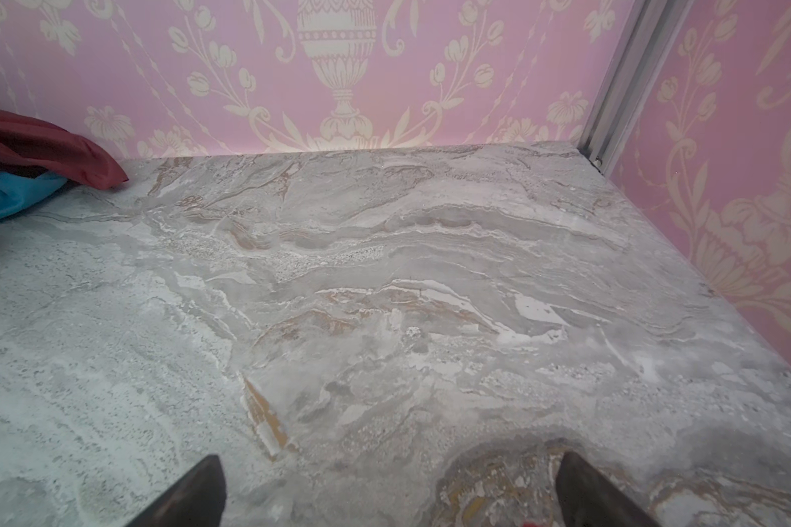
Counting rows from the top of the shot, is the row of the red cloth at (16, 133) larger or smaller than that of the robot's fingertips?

Smaller.

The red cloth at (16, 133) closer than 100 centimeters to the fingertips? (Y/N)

Y.

